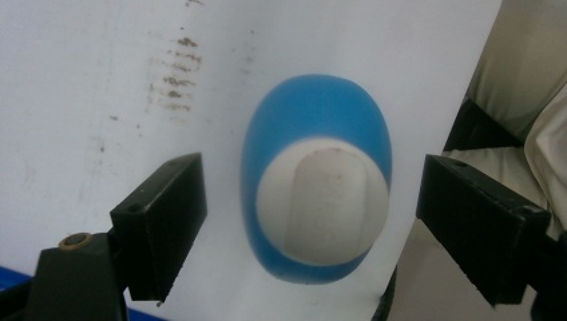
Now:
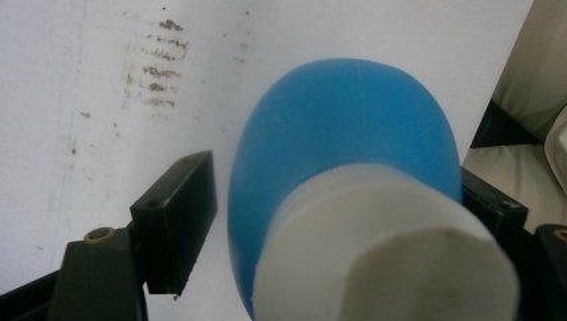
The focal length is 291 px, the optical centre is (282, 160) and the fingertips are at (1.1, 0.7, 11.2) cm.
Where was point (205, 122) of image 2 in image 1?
[215, 124]
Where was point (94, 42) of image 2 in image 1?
[122, 56]
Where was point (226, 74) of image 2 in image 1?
[233, 83]
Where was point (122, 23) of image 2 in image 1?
[146, 40]
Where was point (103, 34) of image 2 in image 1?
[130, 49]
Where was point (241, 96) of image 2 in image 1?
[246, 102]
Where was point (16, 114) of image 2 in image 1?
[55, 117]
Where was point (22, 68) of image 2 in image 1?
[61, 79]
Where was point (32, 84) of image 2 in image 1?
[69, 92]
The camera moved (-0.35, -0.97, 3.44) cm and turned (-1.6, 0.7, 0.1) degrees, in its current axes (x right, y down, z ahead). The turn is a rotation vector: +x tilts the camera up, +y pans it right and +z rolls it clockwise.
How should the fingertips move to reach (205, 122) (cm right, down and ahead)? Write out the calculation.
In image 1: (215, 124)
Lens distortion: small
Without the rotation = (215, 124) rotated by (1.6, -0.7, -0.1) degrees = (211, 116)
Parallax in x = 211 − 205 = 6 px, too small to triangulate
Depth by eye ≈ 21.8 cm
Right of the camera = (x − centre x) × depth ÷ focal length = (205 − 282) × 21.8 ÷ 291 = -5.8 cm
Down from the camera = (y − centre y) × depth ÷ focal length = (122 − 160) × 21.8 ÷ 291 = -2.8 cm
Offset = (right, down, depth) − fingertips = (-5.8, -2.8, 21.8) − (1.1, 0.7, 11.2) = (-6.9, -3.5, 10.6) cm
Between the fingers? no
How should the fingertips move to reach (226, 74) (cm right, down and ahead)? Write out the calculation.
In image 1: (233, 83)
Lens distortion: small
Without the rotation = (233, 83) rotated by (1.6, -0.7, -0.1) degrees = (229, 74)
Parallax in x = 229 − 226 = 3 px, too small to triangulate
Depth by eye ≈ 21.0 cm
Right of the camera = (x − centre x) × depth ÷ focal length = (226 − 282) × 21.0 ÷ 291 = -4.0 cm
Down from the camera = (y − centre y) × depth ÷ focal length = (74 − 160) × 21.0 ÷ 291 = -6.2 cm
Offset = (right, down, depth) − fingertips = (-4.0, -6.2, 21.0) − (1.1, 0.7, 11.2) = (-5.1, -6.9, 9.8) cm
Between the fingers? no
